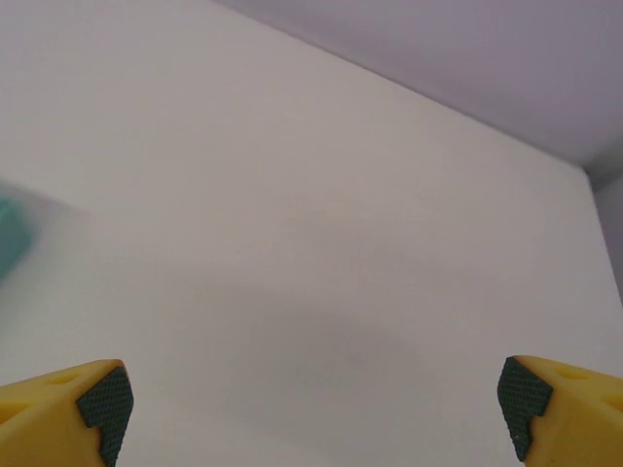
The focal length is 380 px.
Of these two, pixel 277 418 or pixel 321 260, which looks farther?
pixel 321 260

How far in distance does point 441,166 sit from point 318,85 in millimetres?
157

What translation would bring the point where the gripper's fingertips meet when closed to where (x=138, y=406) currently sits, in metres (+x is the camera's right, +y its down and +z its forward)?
(-0.096, 0.058, 0.111)

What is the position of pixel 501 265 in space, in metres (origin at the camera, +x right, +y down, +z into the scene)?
(0.174, 0.030, 0.350)

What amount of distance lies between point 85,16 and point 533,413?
1.469 ft

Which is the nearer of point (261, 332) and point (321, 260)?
point (261, 332)

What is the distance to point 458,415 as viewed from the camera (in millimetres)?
258

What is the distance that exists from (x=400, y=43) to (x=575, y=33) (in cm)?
17.1

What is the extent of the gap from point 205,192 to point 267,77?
0.165m

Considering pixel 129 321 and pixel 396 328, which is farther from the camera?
pixel 396 328

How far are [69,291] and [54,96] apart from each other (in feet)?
0.551

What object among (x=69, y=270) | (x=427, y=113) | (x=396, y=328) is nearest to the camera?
(x=69, y=270)

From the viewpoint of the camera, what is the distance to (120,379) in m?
0.090

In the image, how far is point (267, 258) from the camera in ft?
0.909

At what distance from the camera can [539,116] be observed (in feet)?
1.441

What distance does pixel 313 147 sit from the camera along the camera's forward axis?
0.355m

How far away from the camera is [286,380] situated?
9.28 inches

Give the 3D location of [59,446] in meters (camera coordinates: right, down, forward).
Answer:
(-0.047, 0.040, 0.070)

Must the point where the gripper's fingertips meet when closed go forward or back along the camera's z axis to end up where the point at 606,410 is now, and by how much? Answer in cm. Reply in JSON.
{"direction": "back", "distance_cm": 2.8}

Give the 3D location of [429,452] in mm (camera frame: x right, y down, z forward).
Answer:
(74, 140, 239)

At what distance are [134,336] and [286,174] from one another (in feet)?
0.567

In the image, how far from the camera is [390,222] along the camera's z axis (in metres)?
0.335

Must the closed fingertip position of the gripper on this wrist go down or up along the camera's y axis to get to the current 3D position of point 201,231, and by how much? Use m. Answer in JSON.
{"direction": "up", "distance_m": 0.037}

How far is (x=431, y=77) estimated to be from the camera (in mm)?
446

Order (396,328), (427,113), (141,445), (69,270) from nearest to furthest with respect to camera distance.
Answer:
1. (141,445)
2. (69,270)
3. (396,328)
4. (427,113)

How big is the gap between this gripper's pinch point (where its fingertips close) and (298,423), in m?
0.153

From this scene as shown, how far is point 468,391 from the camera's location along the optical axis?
0.271 metres
